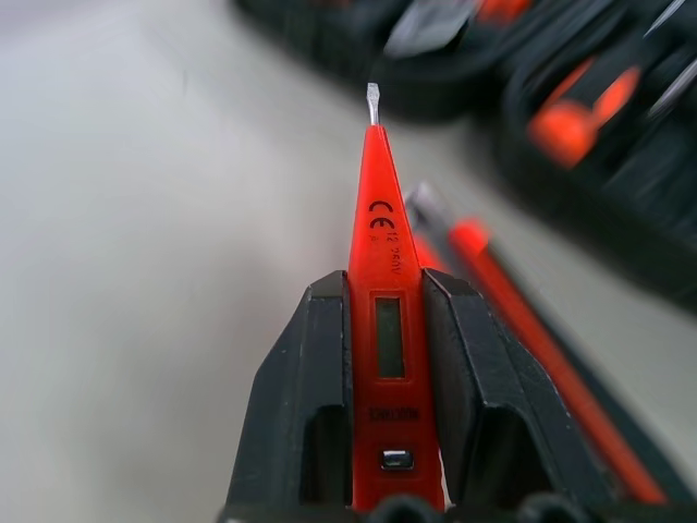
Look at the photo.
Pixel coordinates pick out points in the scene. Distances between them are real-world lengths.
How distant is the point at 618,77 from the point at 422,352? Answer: 0.130 metres
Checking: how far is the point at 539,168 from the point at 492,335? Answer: 0.082 metres
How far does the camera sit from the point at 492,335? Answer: 0.068 metres
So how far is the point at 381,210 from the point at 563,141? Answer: 0.075 metres
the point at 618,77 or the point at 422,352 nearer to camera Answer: the point at 422,352
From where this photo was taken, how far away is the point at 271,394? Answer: 0.061 metres
